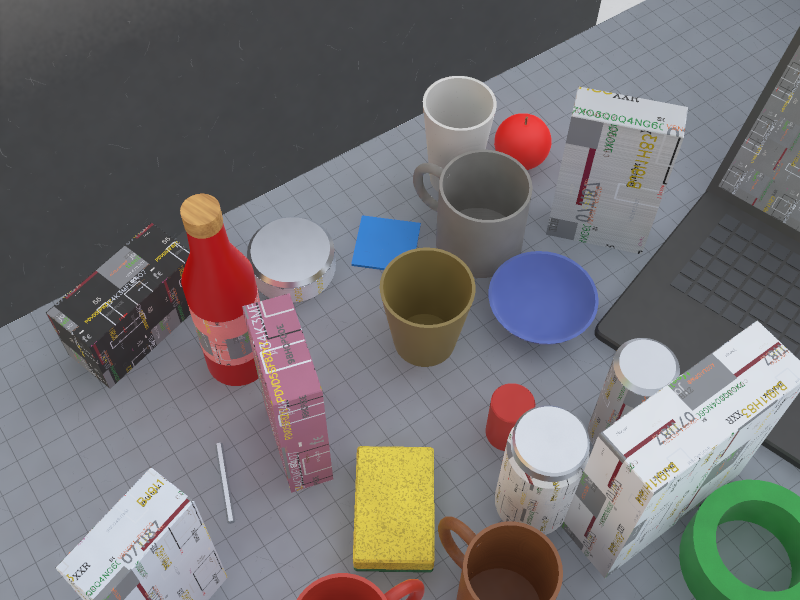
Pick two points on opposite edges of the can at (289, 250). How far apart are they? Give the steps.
Actual span ≈ 8.8 cm
Edges: (279, 218), (306, 299)
Apparent span = √((306 − 279)² + (299 − 218)²) = 85 px
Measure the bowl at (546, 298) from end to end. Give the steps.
Actual span ≈ 10.3 cm
Edges: (489, 298), (597, 298)
Apparent span = 597 − 489 = 108 px
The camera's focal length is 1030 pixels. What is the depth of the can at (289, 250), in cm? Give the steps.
Depth = focal length × actual span ÷ apparent span = 1030 × 8.8 ÷ 85 = 106.6 cm
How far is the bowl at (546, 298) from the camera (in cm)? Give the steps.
Depth = focal length × actual span ÷ apparent span = 1030 × 10.3 ÷ 108 = 98.2 cm
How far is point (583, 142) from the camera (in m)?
0.923
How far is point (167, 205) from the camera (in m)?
1.369
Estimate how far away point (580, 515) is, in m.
0.832
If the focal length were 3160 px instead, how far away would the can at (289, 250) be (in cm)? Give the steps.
Depth = focal length × actual span ÷ apparent span = 3160 × 8.8 ÷ 85 = 327.2 cm
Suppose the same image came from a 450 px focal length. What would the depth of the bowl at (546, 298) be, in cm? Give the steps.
Depth = focal length × actual span ÷ apparent span = 450 × 10.3 ÷ 108 = 42.9 cm
